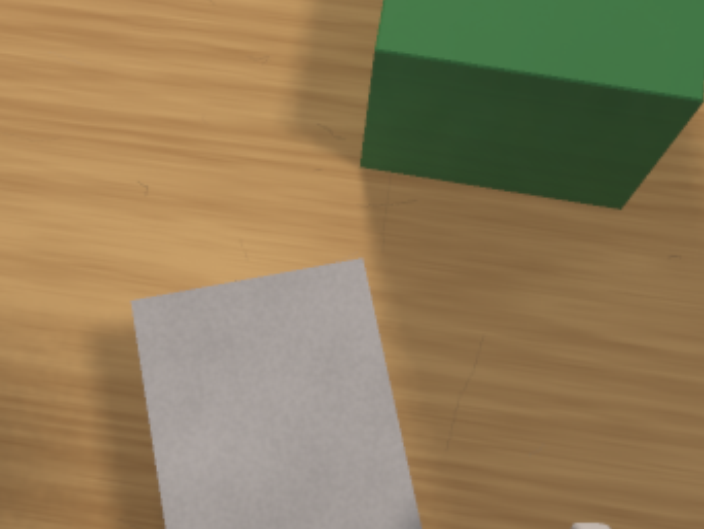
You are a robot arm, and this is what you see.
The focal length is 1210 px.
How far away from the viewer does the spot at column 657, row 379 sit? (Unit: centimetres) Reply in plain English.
I'd say 21.2 centimetres.
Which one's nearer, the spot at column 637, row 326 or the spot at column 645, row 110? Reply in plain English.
It looks like the spot at column 645, row 110 is nearer.
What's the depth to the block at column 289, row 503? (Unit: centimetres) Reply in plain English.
Its depth is about 15.8 centimetres.
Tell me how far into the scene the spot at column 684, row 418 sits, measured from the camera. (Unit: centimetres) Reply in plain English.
Close to 21.0 centimetres.
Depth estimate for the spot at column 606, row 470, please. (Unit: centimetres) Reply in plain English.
Estimated at 20.7 centimetres.
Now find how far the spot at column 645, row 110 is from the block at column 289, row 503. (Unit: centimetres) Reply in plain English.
I'd say 7.8 centimetres.
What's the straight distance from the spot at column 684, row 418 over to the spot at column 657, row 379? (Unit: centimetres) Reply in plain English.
It's about 0.8 centimetres.
